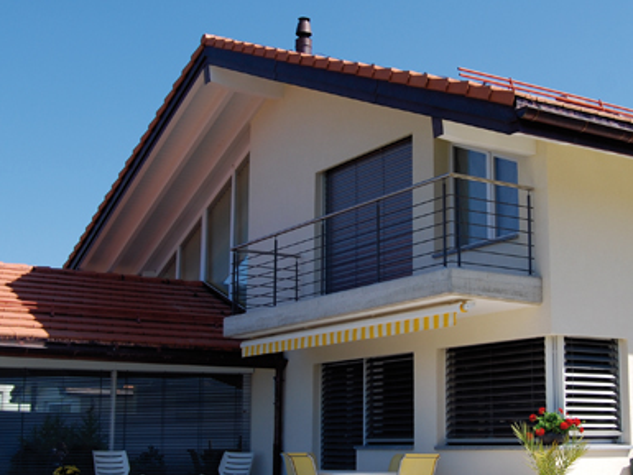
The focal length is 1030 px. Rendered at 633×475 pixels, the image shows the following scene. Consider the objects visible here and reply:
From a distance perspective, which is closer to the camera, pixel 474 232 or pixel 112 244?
pixel 474 232

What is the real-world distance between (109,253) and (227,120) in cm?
691

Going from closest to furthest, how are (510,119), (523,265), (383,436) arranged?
(510,119) → (523,265) → (383,436)

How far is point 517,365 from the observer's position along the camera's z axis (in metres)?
14.8

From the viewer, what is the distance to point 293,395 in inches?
776

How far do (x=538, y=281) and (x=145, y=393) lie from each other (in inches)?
345

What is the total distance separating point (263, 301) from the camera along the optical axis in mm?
20134

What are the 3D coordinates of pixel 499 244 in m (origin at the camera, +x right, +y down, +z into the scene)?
(2.67, 0.10, 14.98)

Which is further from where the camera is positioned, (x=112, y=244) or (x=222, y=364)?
(x=112, y=244)

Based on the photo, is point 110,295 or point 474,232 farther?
point 110,295

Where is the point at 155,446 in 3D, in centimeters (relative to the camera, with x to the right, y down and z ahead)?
(-299, 389, 1951)

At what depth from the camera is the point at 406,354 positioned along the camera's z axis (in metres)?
17.1

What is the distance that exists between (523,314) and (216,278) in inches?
392

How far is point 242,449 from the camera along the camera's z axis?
20375 mm

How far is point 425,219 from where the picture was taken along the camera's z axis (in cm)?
1625

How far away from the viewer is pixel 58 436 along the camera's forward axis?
1885cm

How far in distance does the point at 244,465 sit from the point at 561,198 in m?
8.57

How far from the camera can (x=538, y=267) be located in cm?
1418

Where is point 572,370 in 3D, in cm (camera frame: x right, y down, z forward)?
(358, 186, 1419)

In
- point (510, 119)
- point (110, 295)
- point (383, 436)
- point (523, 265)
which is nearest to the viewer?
point (510, 119)

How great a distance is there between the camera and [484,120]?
12.9 metres

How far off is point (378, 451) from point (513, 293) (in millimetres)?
4711

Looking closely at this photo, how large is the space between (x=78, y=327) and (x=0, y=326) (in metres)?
1.37
